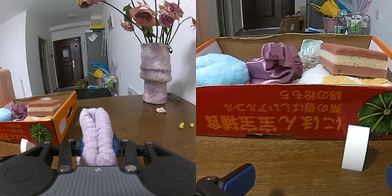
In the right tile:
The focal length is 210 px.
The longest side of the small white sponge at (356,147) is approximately 44 mm.
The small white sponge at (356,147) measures 21 mm across.
